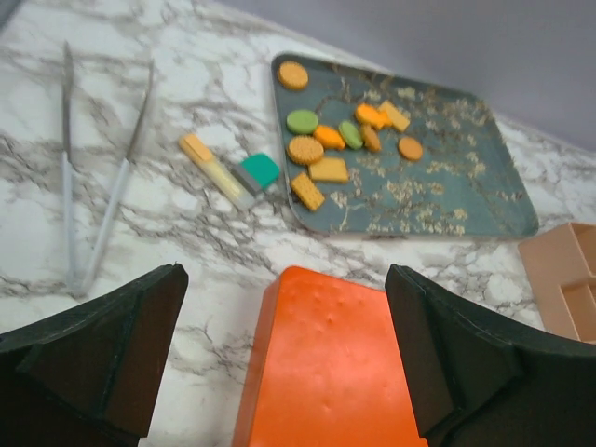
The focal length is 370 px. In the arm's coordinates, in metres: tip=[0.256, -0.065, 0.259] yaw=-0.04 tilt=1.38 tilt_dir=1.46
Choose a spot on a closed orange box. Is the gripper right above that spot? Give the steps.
Closed orange box: pixel (335, 372)
Going straight down, the gripper lands at: (205, 360)
Offset right in the image ≈ 0.109 m
Offset up in the image ≈ -0.015 m
Image right, in the arm's axes = (cos(yaw), sin(yaw)) = (cos(-0.04), sin(-0.04)) = (0.999, -0.040)
Image up, in the arm's axes = (-sin(yaw), cos(yaw)) = (0.040, 0.999)
Move = offset right × image right + offset up × image up = 0.109 × (0.999, -0.040) + (-0.015) × (0.040, 0.999) = (0.108, -0.019) m
New position = tip + move = (0.256, -0.065) + (0.108, -0.019) = (0.364, -0.084) m
Length of the move = √(0.108² + (-0.019)²) = 0.110 m
Lined up (within 0.02 m)? 0.110 ≥ 0.02, so no
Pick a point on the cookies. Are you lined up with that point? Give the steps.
Cookies: pixel (304, 150)
Going straight down, the gripper lands at: (205, 360)
Offset right in the image ≈ 0.096 m
Offset up in the image ≈ 0.267 m
Image right, in the arm's axes = (cos(yaw), sin(yaw)) = (cos(-0.04), sin(-0.04)) = (0.999, -0.040)
Image up, in the arm's axes = (-sin(yaw), cos(yaw)) = (0.040, 0.999)
Move = offset right × image right + offset up × image up = 0.096 × (0.999, -0.040) + 0.267 × (0.040, 0.999) = (0.107, 0.263) m
New position = tip + move = (0.256, -0.065) + (0.107, 0.263) = (0.363, 0.198) m
Length of the move = √(0.107² + 0.263²) = 0.284 m
Lined up (within 0.02 m)? 0.284 ≥ 0.02, so no
